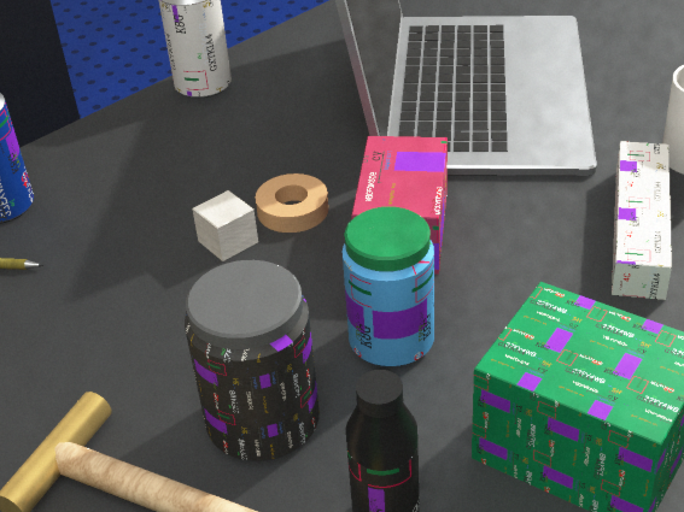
How far from the camera would you say the spot at pixel <144, 103> is?
1. 363 mm
2. 197 mm
3. 1233 mm
4. 669 mm
3
Which is closer to where the photo was taken from, the spot at pixel <631, 470> or the laptop seen at <468, 80>?
1. the laptop seen at <468, 80>
2. the spot at pixel <631, 470>
2
The spot at pixel <309, 218> — depth?
1. 1031 mm
2. 2075 mm
1
Range to the box seen at <642, 222>?
1. 2057 mm
2. 957 mm
2
Quick sanity check: the spot at pixel <648, 193> more than 2000 mm out from the camera?
1. Yes
2. No
2
